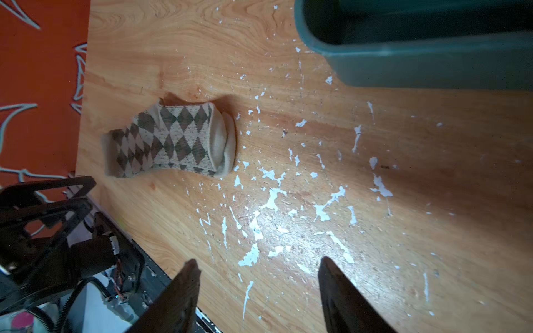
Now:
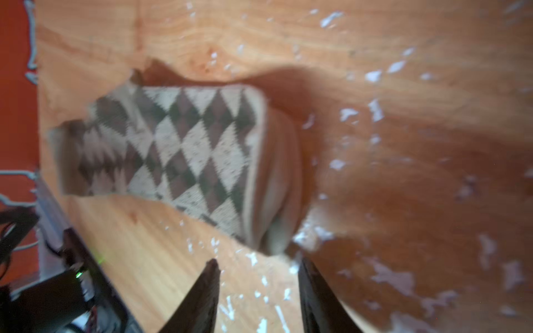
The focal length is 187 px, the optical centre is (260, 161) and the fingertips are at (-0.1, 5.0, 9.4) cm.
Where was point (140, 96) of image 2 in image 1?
[163, 110]
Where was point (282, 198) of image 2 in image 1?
[224, 143]
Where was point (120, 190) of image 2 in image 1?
[145, 168]
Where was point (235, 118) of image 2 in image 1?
[208, 117]
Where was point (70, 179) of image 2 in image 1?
[112, 166]
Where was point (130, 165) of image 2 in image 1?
[154, 149]
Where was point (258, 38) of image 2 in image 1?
[218, 83]
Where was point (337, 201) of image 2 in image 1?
[249, 148]
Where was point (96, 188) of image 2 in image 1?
[128, 171]
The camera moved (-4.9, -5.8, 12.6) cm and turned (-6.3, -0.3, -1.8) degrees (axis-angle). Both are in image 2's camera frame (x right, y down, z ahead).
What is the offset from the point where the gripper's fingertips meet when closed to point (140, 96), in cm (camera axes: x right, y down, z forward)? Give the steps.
Match in image 1: (163, 110)
Lens distortion: small
Corrected for the turn = (163, 110) rotated by (6.3, 0.3, 1.8) degrees = (163, 84)
Disparity in x = 163 - 140 = 23 px
Pixels from centre = 163 - 260 = -97 px
Depth = (focal length * move right - pixels from centre * move ahead) / disparity = (187 * (-4.9) - (-97) * 12.6) / 23 = (-916.3 - (-1222.2)) / 23 = 305.9 / 23 = 13.3 cm
Right of the camera ~ -8.6 cm
Down from the camera ~ -4.3 cm
From the fingertips = (right, down, depth) - fingertips = (-8.6, -4.3, 13.3) - (-0.1, 5.0, 9.4) = (-8.5, -9.3, 3.9) cm
Between the fingers? no
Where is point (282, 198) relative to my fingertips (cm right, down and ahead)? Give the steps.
Match in image 1: (224, 143)
Lens distortion: small
Corrected for the turn = (224, 143) rotated by (6.3, 0.3, 1.8) degrees = (225, 121)
Disparity in y = 121 - 198 = -77 px
Pixels from centre = 121 - 161 = -40 px
Depth = (focal length * move down - pixels from centre * move ahead) / disparity = (187 * (-5.8) - (-40) * 12.6) / (-77) = (-1084.6 - (-504)) / (-77) = -580.6 / (-77) = 7.5 cm
Right of the camera = (x - centre x) * depth / focal length = (282 - 260) * 7.5 / 187 = 0.9 cm
Down from the camera = (y - centre y) * depth / focal length = (198 - 161) * 7.5 / 187 = 1.5 cm
From the fingertips = (right, down, depth) - fingertips = (0.9, 1.5, 7.5) - (-0.1, 5.0, 9.4) = (1.0, -3.5, -1.9) cm
Between the fingers? no
